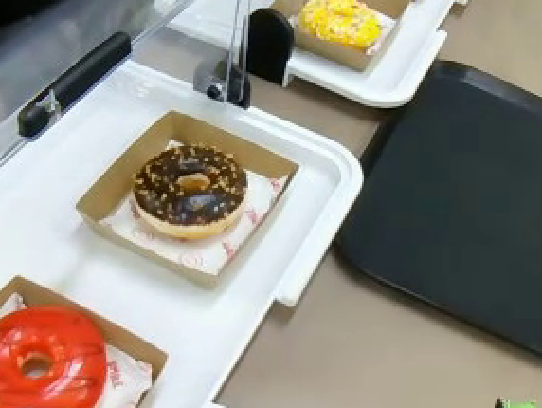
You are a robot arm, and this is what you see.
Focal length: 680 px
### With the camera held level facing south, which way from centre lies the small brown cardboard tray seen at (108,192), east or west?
east

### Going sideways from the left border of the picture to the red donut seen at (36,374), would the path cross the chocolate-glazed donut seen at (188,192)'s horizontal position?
no

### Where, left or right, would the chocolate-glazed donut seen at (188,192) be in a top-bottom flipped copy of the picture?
left

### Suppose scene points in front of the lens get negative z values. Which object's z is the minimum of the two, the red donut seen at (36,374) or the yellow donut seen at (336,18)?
the yellow donut

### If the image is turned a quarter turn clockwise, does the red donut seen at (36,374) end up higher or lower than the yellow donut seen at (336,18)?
higher

